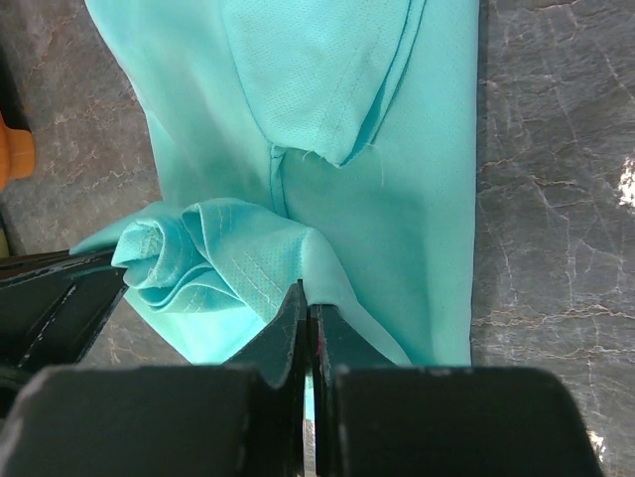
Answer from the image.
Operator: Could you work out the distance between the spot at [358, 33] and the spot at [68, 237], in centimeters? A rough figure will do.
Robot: 38 centimeters
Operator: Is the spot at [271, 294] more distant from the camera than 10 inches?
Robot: no
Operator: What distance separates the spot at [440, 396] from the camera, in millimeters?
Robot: 32 millimeters
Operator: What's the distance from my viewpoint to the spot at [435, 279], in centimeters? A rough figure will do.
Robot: 19 centimeters
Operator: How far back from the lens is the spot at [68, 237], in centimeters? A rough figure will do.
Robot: 41 centimeters
